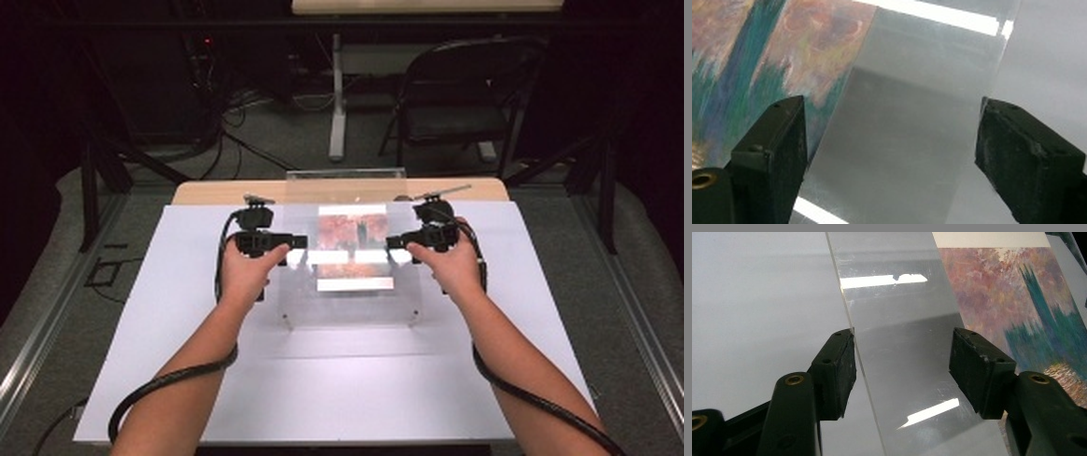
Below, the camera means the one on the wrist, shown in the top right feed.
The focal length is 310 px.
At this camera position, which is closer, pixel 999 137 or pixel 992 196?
pixel 999 137

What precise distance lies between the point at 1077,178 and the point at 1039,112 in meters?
0.115

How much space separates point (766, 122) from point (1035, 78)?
0.515 ft

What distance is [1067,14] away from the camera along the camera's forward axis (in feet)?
0.637

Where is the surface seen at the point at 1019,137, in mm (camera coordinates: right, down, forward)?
(32, 6, 80)

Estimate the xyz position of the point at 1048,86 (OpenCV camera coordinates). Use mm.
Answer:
(89, -15, 182)

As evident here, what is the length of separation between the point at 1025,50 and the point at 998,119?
0.120 m

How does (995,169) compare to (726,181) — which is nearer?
(726,181)

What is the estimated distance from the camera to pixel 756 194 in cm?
6.7

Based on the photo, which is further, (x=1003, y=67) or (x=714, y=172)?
(x=1003, y=67)

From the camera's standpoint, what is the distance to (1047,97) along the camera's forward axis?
0.589 ft

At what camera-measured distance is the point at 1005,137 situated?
0.087 meters

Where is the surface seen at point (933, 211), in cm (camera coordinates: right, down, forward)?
(2.3, 5.3, 17.1)

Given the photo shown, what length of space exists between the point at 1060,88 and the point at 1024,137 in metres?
0.120

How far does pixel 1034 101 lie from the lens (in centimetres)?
18.0

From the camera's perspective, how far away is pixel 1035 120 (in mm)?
87

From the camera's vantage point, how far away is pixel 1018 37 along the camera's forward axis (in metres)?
0.196

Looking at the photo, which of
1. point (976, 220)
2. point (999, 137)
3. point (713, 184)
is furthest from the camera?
point (976, 220)

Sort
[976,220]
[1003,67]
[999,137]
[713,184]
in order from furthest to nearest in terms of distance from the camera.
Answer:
[1003,67], [976,220], [999,137], [713,184]

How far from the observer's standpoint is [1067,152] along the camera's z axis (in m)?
0.070

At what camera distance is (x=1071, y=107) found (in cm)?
17.5

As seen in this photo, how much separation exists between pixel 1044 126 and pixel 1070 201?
19 millimetres
